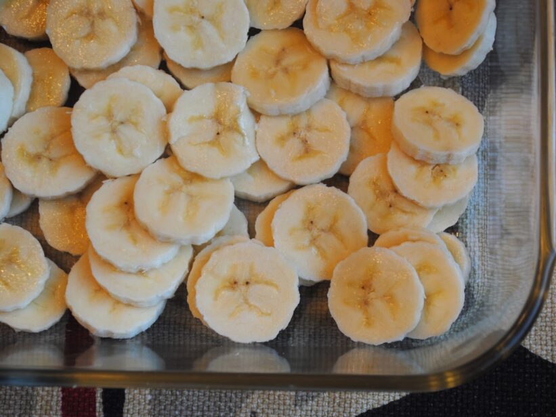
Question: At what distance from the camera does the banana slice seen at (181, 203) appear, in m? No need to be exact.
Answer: The camera is 0.30 m from the banana slice seen at (181, 203).

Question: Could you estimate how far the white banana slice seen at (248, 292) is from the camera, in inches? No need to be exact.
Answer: Roughly 12 in from the viewpoint.

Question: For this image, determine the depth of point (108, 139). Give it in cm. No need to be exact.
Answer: 30 cm from the camera.

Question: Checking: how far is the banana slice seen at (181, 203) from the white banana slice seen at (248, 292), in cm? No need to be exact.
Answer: The distance is about 3 cm.

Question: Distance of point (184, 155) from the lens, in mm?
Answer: Roughly 300 mm.

